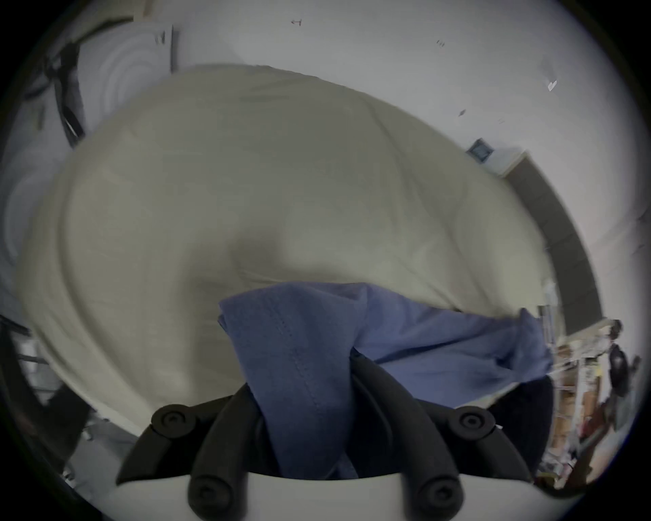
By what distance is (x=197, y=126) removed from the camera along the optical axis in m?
0.24

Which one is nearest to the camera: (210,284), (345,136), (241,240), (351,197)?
(210,284)

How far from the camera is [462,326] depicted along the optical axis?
8.53 inches

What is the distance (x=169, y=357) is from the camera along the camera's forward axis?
0.12m

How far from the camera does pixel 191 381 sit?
123 mm

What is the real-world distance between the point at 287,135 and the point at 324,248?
231mm

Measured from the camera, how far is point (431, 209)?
323 millimetres

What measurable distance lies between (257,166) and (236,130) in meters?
0.11

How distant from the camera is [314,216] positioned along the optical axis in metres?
0.23

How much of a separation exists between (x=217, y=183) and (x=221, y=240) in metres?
0.09

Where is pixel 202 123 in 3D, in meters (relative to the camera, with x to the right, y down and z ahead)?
(-0.229, -0.255, 0.248)

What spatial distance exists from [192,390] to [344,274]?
19.6 centimetres

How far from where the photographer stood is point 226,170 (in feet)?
0.72

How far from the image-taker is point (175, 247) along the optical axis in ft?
0.54

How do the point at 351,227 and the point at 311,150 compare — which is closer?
the point at 351,227

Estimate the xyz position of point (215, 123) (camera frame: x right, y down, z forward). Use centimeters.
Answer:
(-20.5, -25.6, 25.8)

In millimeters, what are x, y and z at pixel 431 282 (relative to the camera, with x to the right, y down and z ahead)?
(148, 29, 244)

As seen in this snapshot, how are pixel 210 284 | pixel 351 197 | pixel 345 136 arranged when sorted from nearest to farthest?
pixel 210 284 < pixel 351 197 < pixel 345 136

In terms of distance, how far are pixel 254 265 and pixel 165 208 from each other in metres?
0.14

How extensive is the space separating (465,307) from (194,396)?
1.203 ft

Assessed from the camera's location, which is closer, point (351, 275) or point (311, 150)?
point (351, 275)

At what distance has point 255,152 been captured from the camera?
25.0cm

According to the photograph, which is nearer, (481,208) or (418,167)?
(418,167)
